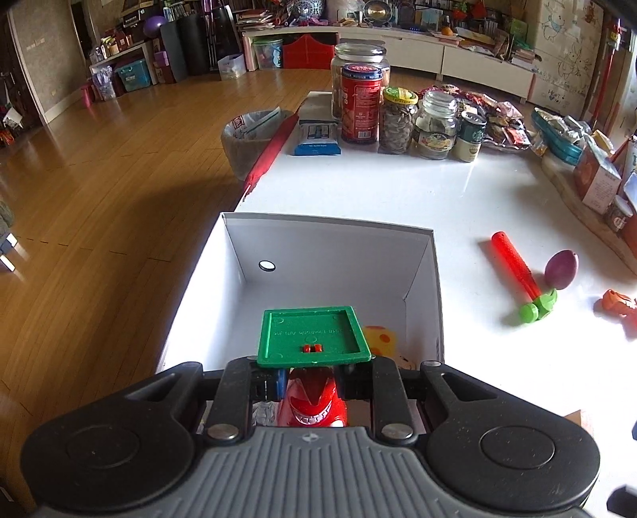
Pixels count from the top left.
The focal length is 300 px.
(1) Which has more distance from the camera: the spot at pixel column 65, row 319 or the spot at pixel column 158, row 179? Tell me briefly.
Solution: I think the spot at pixel column 158, row 179.
(2) Quick one: depth of the spot at pixel column 106, row 409? Tell me briefly.
Solution: I'd estimate 58 millimeters.
(3) Checking: how far is the spot at pixel column 328, row 44 from my camera right now? Tell me briefly.
Solution: 1604 millimeters, roughly.
(4) Distance to the spot at pixel column 137, row 320 exceeds distance to the spot at pixel column 362, row 213 by how much? Tell me briefly.
Solution: Something like 247 millimeters.
(5) The spot at pixel column 125, row 118 — depth? Tell me briefly.
Solution: 1613 millimeters.
(6) How far from the spot at pixel column 158, row 179 is the spot at pixel column 65, row 319? Tell me briefly.
Solution: Just about 655 millimeters.
(7) What's the as-the-crow-flies distance from the spot at pixel column 137, row 320 to the spot at pixel column 362, row 213? Tell me briefly.
Solution: About 623 millimeters, straight-line.
